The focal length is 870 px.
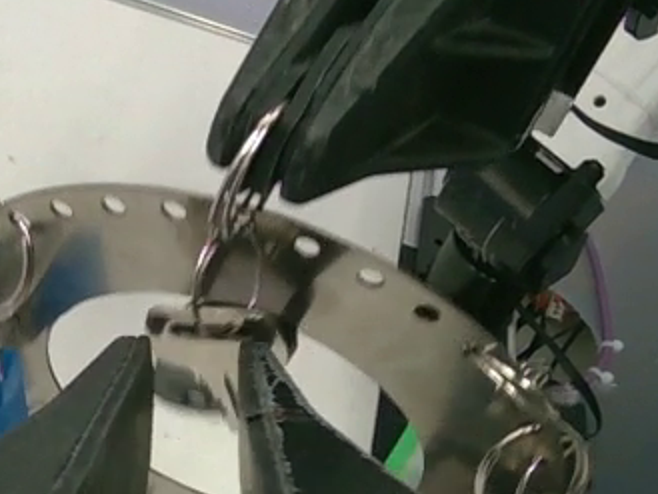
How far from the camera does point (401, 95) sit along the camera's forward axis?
14.2cm

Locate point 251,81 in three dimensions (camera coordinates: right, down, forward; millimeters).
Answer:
(-12, -25, 133)

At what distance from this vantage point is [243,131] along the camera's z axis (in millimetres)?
133

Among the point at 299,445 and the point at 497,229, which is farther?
the point at 497,229

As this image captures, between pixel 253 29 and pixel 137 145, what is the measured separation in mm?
245

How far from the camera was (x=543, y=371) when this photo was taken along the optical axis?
601mm

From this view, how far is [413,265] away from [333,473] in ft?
1.812

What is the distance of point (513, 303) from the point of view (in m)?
0.585

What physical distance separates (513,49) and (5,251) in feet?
0.341

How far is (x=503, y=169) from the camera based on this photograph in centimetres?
50.3

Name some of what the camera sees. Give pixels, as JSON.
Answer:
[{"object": "small split ring", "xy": [245, 145]}, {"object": "flat grey keyring", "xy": [351, 295]}]

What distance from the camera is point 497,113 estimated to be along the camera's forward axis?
17.9 cm

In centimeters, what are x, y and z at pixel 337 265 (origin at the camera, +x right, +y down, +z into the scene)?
(0.1, 0.3, 15.3)

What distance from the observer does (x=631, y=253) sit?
721mm

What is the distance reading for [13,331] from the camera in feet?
0.536

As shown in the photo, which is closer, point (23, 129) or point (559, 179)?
point (559, 179)

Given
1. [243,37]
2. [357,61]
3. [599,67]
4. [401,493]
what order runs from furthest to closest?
[243,37] → [599,67] → [357,61] → [401,493]

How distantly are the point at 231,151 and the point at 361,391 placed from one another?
425 millimetres
